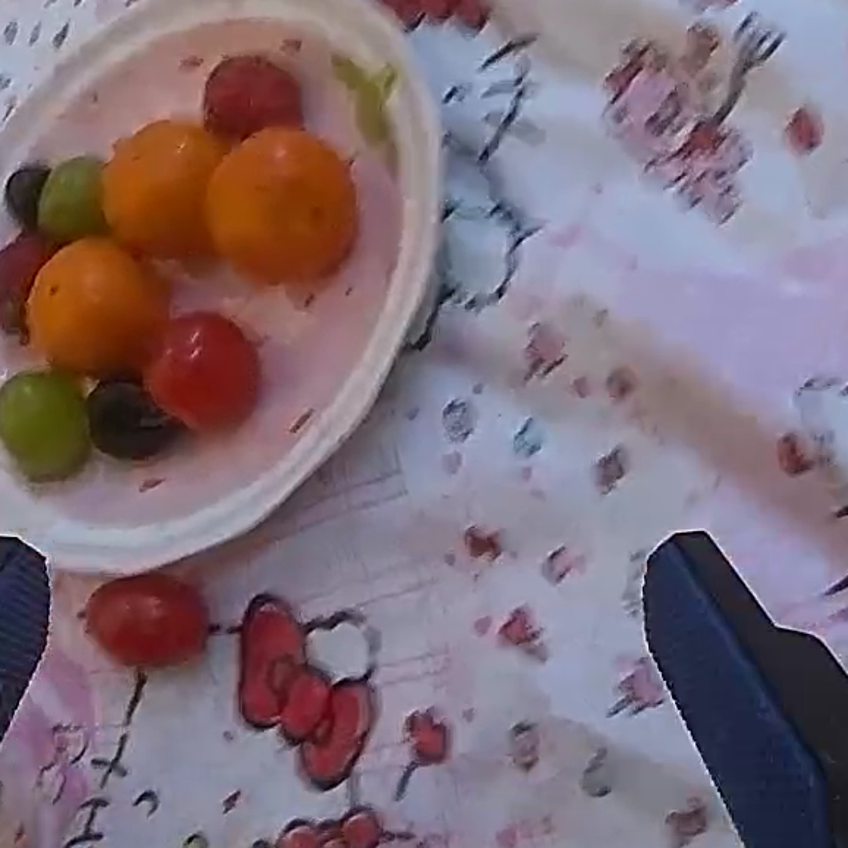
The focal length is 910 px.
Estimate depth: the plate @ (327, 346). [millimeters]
251mm
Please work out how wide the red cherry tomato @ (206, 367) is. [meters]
0.032m
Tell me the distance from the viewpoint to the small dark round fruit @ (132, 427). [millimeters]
259mm
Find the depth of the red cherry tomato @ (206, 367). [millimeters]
246mm
